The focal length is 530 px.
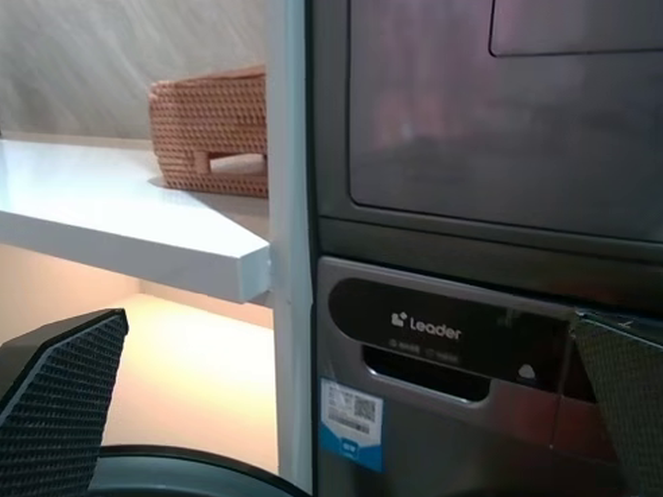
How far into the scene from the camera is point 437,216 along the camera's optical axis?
35.7 centimetres

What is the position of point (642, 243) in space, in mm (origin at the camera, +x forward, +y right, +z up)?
(303, 170, 3)

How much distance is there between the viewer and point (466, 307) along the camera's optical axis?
0.361 metres

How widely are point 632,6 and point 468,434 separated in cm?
28.2

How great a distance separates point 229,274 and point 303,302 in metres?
0.069

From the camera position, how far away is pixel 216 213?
1.631 ft

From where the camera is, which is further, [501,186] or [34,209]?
[34,209]

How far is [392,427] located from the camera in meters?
0.418

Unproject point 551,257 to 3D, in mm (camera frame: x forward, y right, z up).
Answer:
(328, 132, -6)

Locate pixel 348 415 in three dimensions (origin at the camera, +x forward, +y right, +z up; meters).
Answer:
(0.436, 0.014, -0.140)

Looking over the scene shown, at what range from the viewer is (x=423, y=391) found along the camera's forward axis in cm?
39.6

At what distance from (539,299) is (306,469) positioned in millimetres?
257

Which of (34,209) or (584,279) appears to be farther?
(34,209)

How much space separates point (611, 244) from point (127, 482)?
0.357 meters

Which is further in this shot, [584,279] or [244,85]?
[244,85]

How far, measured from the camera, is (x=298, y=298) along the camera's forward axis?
41.6cm

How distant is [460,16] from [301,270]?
0.665ft

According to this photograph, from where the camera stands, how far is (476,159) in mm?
334

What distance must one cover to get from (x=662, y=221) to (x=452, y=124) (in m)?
0.126

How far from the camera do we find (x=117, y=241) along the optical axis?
43.4cm

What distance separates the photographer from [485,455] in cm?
38.6
